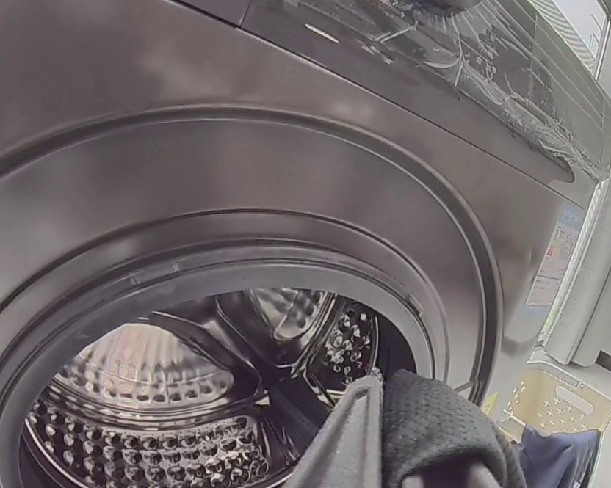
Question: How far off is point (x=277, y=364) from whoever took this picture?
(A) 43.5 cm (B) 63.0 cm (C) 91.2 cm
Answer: B

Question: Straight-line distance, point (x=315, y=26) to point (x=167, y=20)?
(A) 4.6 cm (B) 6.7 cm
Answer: B

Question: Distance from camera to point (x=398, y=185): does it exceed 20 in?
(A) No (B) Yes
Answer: A

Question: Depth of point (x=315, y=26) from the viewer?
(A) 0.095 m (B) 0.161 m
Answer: B

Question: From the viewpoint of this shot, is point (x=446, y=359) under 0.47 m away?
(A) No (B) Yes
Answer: B

